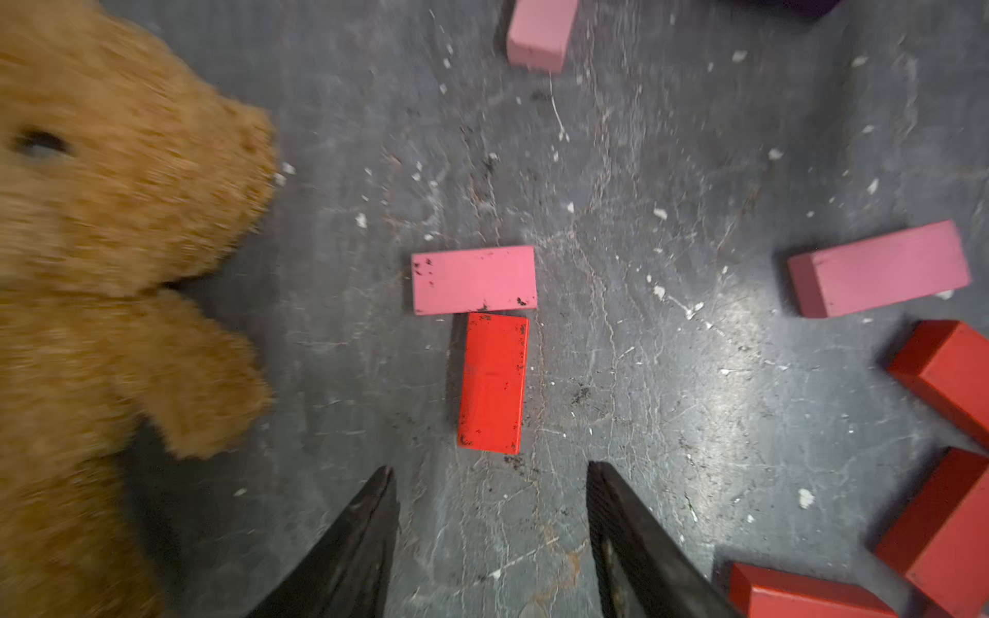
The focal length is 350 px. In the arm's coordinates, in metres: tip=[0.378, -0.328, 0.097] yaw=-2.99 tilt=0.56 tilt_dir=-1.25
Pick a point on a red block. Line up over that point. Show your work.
Red block: at (492, 382)
Spot straight below the gripper: (509, 424)
Gap right in the image ≈ -0.008 m
Gap up in the image ≈ 0.018 m
Image right, in the arm's axes = (cos(yaw), sin(yaw)) = (cos(-2.99), sin(-2.99)) = (-0.989, -0.151)
Image up, in the arm's axes = (-sin(yaw), cos(yaw)) = (0.151, -0.989)
Move = gap right * image right + gap up * image up = -0.008 * (-0.989, -0.151) + 0.018 * (0.151, -0.989) = (0.011, -0.017) m
Goal = tip + move = (0.378, -0.328) + (0.011, -0.017) = (0.389, -0.345) m
Length of the move = sqrt(0.011^2 + (-0.017)^2) = 0.02025 m
Lined up to begin with (within 0.02 m)? 0.02025 >= 0.02, so no
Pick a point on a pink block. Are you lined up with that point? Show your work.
Pink block: at (473, 279)
Spot straight below the gripper: (509, 424)
Gap right in the image ≈ -0.017 m
Gap up in the image ≈ 0.063 m
Image right, in the arm's axes = (cos(yaw), sin(yaw)) = (cos(-2.99), sin(-2.99)) = (-0.989, -0.151)
Image up, in the arm's axes = (-sin(yaw), cos(yaw)) = (0.151, -0.989)
Move = gap right * image right + gap up * image up = -0.017 * (-0.989, -0.151) + 0.063 * (0.151, -0.989) = (0.026, -0.060) m
Goal = tip + move = (0.378, -0.328) + (0.026, -0.060) = (0.404, -0.388) m
Length of the move = sqrt(0.026^2 + (-0.060)^2) = 0.065 m
Lined up (within 0.02 m)? 0.065 >= 0.02, so no
